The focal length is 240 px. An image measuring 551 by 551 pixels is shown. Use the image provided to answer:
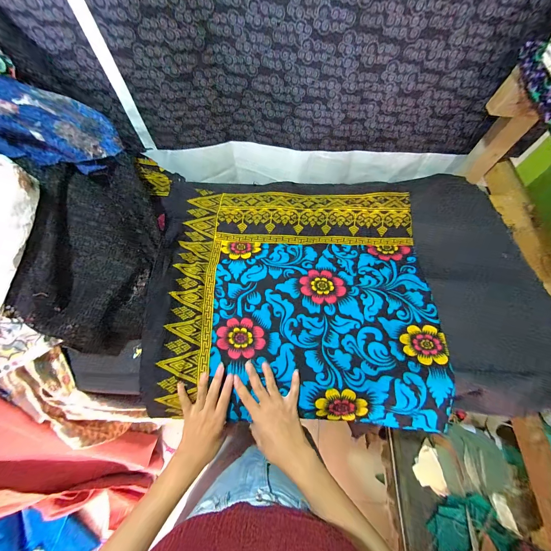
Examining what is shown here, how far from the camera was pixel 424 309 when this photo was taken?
1.486ft

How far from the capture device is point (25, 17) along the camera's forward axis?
43.2 centimetres

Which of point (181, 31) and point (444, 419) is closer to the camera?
point (444, 419)

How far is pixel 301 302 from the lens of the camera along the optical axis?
466 mm

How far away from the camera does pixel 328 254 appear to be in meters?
0.53

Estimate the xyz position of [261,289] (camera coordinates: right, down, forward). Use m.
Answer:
(-0.029, 0.027, 0.471)

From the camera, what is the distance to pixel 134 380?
412 mm

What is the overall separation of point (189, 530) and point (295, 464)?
6.21 inches

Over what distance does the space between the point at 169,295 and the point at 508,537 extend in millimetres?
844

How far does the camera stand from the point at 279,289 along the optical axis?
47.0 centimetres

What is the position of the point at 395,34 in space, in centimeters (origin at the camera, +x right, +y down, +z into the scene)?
(23.6, -47.2, 46.7)

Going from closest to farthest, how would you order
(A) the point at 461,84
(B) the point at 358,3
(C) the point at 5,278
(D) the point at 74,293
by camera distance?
(C) the point at 5,278 < (D) the point at 74,293 < (B) the point at 358,3 < (A) the point at 461,84

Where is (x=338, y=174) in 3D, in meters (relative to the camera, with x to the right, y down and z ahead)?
(0.204, -0.324, 0.766)

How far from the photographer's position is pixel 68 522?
0.91 m

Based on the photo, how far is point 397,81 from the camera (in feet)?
1.76

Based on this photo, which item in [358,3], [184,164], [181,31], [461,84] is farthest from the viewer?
[184,164]

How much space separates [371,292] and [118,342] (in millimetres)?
475

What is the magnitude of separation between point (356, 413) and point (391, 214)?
418 mm

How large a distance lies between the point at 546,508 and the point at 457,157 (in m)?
0.80

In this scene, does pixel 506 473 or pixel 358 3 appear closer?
pixel 358 3

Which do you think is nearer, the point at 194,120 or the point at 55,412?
the point at 55,412

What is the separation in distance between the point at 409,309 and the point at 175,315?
1.460 ft

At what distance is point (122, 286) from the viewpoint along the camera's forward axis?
39.9 cm
